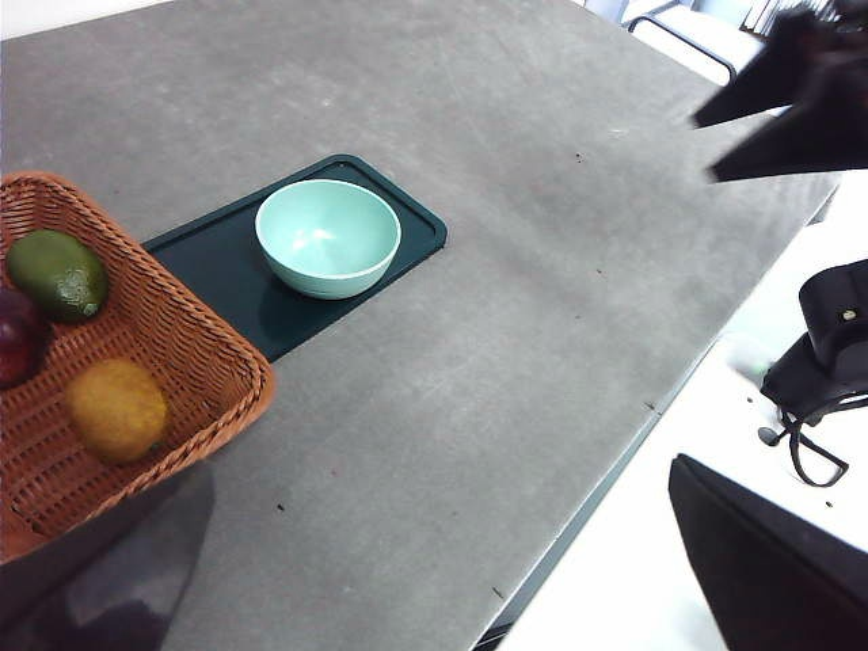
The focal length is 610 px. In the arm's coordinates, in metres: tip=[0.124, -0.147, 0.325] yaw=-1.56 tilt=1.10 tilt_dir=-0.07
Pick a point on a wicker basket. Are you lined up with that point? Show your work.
Wicker basket: pixel (205, 353)
Spot straight below the gripper: below the image
Gap right in the image ≈ -0.135 m
Gap up in the image ≈ 0.218 m
Image right, in the arm's axes = (cos(yaw), sin(yaw)) = (cos(-1.56), sin(-1.56)) = (0.011, -1.000)
Image up, in the arm's axes = (-sin(yaw), cos(yaw)) = (1.000, 0.011)
Move = gap right * image right + gap up * image up = -0.135 * (0.011, -1.000) + 0.218 * (1.000, 0.011) = (0.217, 0.137) m
New position = tip + move = (0.124, -0.147) + (0.217, 0.137) = (0.341, -0.010) m
Distance to move = sqrt(0.217^2 + 0.137^2) = 0.257 m
Lined up (within 0.02 m)? 0.257 >= 0.02, so no
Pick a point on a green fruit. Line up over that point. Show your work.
Green fruit: pixel (58, 271)
Spot straight below the gripper: below the image
Gap right in the image ≈ -0.241 m
Gap up in the image ≈ 0.261 m
Image right, in the arm's axes = (cos(yaw), sin(yaw)) = (cos(-1.56), sin(-1.56)) = (0.011, -1.000)
Image up, in the arm's axes = (-sin(yaw), cos(yaw)) = (1.000, 0.011)
Move = gap right * image right + gap up * image up = -0.241 * (0.011, -1.000) + 0.261 * (1.000, 0.011) = (0.258, 0.244) m
New position = tip + move = (0.124, -0.147) + (0.258, 0.244) = (0.382, 0.097) m
Distance to move = sqrt(0.258^2 + 0.244^2) = 0.355 m
Lined up already (within 0.02 m)? 0.355 >= 0.02, so no
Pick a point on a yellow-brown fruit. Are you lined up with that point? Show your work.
Yellow-brown fruit: pixel (117, 408)
Spot straight below the gripper: below the image
Gap right in the image ≈ -0.172 m
Gap up in the image ≈ 0.161 m
Image right, in the arm's axes = (cos(yaw), sin(yaw)) = (cos(-1.56), sin(-1.56)) = (0.011, -1.000)
Image up, in the arm's axes = (-sin(yaw), cos(yaw)) = (1.000, 0.011)
Move = gap right * image right + gap up * image up = -0.172 * (0.011, -1.000) + 0.161 * (1.000, 0.011) = (0.159, 0.174) m
New position = tip + move = (0.124, -0.147) + (0.159, 0.174) = (0.283, 0.027) m
Distance to move = sqrt(0.159^2 + 0.174^2) = 0.236 m
Lined up (within 0.02 m)? 0.236 >= 0.02, so no
